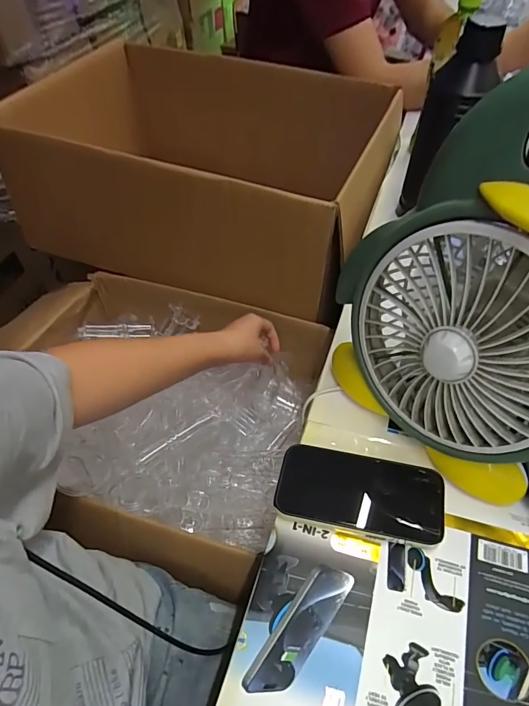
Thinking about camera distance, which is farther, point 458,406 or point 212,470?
point 212,470

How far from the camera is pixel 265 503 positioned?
50.8 centimetres

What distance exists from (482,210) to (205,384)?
0.414 metres

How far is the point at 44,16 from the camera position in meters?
1.555

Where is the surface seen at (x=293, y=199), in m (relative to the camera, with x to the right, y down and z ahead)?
(0.044, -0.187, 0.619)

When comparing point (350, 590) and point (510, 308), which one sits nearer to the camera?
point (350, 590)

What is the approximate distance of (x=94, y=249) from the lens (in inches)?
33.70

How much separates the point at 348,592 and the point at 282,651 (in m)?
0.071

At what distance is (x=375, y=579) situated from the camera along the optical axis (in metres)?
0.320

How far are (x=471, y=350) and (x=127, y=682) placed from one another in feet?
1.335

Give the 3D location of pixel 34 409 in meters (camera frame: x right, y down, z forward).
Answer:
(-0.182, 0.054, 0.342)

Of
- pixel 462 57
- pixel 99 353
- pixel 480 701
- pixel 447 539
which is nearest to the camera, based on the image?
pixel 480 701

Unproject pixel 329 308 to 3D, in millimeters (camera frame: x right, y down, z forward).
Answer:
(110, -53, 705)

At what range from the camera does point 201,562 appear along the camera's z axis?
47.1 cm

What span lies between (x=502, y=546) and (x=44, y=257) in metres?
1.455

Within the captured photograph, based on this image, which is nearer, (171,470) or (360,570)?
(360,570)

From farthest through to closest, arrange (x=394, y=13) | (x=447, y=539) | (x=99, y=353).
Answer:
(x=394, y=13)
(x=99, y=353)
(x=447, y=539)

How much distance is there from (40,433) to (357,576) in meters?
0.292

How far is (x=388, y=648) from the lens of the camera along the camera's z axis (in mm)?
284

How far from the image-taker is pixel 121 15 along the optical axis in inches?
72.10

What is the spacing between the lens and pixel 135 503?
0.575 m

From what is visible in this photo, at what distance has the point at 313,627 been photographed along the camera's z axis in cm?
29.6

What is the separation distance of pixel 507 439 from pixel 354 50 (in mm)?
883
